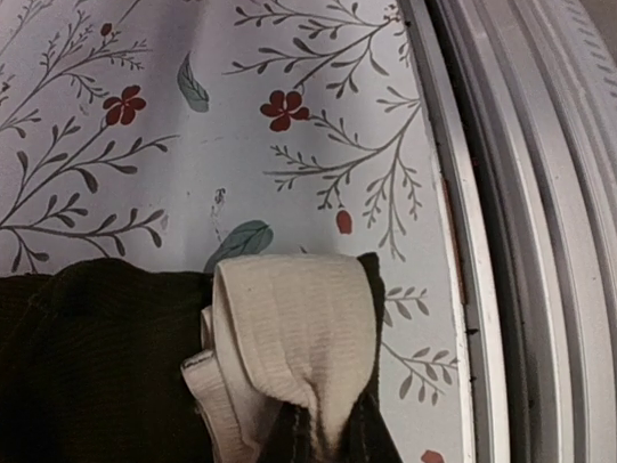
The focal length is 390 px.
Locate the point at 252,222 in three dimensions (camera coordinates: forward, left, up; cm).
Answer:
(12.7, 1.8, 0.3)

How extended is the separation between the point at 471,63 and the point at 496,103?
3.1cm

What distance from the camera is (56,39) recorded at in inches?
5.48

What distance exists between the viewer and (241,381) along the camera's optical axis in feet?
0.29

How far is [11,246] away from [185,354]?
8.0 centimetres

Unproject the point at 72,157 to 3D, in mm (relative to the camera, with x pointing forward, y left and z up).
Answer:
(125, 88, 26)

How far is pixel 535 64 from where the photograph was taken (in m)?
0.17

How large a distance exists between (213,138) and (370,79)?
0.07 metres

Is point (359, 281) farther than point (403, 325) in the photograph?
No

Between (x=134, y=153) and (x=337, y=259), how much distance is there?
0.09 metres

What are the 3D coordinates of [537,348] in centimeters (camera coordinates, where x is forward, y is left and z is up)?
(13.6, -9.3, -4.9)

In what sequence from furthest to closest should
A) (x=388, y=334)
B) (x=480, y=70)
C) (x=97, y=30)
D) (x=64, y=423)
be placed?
(x=480, y=70)
(x=97, y=30)
(x=388, y=334)
(x=64, y=423)

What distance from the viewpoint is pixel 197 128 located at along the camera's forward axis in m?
0.14

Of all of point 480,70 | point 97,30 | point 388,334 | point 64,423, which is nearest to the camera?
point 64,423

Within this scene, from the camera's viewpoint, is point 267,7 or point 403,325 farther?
point 267,7

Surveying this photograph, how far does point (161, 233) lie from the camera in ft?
0.40

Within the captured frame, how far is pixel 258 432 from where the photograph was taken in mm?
87

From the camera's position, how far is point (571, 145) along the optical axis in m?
0.16

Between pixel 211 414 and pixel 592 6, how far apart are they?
0.36 meters

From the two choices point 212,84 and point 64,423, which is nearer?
point 64,423

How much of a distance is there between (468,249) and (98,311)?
141mm

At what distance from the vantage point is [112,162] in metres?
0.13

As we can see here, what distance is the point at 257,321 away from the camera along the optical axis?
8.8cm
